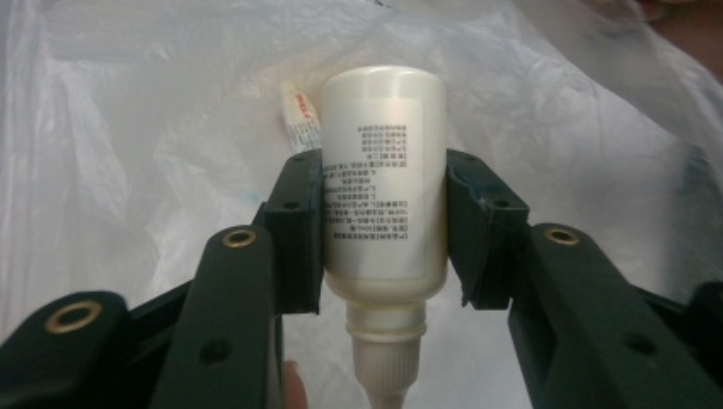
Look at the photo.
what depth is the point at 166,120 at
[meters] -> about 0.254 m
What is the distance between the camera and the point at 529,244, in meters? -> about 0.075 m
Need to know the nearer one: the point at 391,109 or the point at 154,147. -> the point at 391,109
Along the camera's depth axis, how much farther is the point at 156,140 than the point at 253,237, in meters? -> about 0.167 m
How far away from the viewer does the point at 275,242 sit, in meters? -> about 0.081 m
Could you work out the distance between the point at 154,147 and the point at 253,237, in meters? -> about 0.203 m
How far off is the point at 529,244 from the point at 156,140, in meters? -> about 0.246 m
